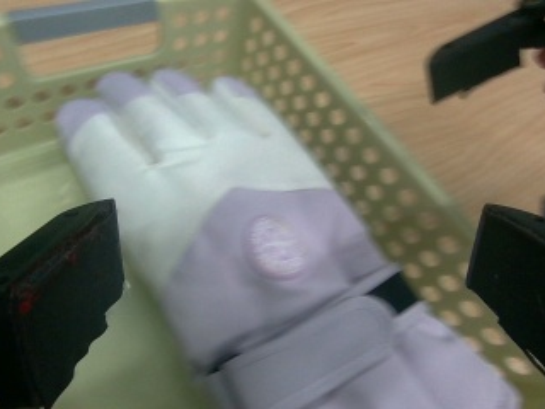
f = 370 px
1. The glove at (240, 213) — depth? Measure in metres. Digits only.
0.161
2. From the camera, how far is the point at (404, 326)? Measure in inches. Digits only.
6.1
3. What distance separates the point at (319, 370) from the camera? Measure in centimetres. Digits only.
13.7
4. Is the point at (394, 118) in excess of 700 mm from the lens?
no
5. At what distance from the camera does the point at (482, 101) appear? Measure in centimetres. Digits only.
36.6
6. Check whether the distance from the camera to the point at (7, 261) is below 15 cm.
yes
